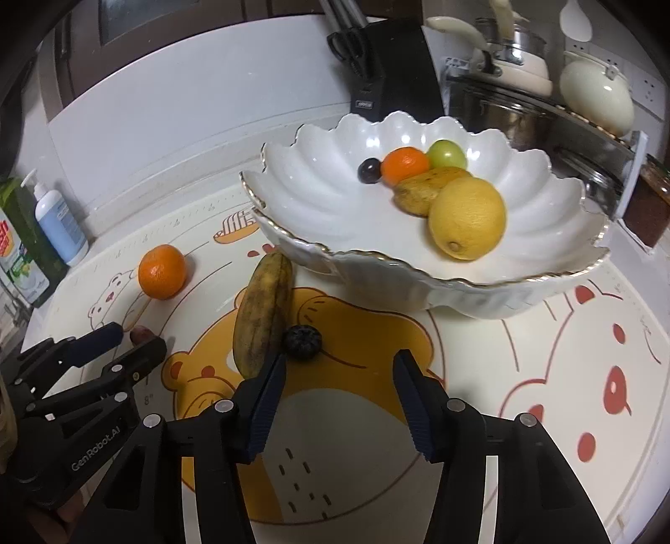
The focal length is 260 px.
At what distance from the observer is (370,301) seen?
16.6cm

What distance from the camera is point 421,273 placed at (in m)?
0.084

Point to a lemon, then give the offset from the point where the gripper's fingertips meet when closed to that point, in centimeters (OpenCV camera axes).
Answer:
(467, 218), offset (7.6, -7.8, 0.7)

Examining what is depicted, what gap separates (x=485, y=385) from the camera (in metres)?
0.119

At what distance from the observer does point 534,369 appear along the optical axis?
0.119m

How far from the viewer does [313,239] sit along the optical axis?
185 millimetres

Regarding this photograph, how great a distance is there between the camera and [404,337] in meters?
0.146

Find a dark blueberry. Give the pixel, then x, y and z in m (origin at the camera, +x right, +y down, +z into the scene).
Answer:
(302, 341), at (-0.019, 0.029, 0.135)

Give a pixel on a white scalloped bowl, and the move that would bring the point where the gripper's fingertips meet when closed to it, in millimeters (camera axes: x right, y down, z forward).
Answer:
(335, 188), offset (-4, -134, 112)

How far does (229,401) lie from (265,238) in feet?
0.566

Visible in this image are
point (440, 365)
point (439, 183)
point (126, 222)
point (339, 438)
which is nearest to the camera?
point (339, 438)

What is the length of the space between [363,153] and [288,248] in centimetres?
20.0

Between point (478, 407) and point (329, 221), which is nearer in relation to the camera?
point (478, 407)

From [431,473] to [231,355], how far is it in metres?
0.131

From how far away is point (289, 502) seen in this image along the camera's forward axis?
0.294ft

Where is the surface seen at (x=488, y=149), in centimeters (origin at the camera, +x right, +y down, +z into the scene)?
(17.0, -15.8, 22.7)

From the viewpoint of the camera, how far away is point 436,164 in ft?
0.724

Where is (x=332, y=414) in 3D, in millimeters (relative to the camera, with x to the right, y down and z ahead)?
(-3, 64, 120)

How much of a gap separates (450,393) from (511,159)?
0.826 ft

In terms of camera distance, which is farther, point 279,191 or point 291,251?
point 279,191
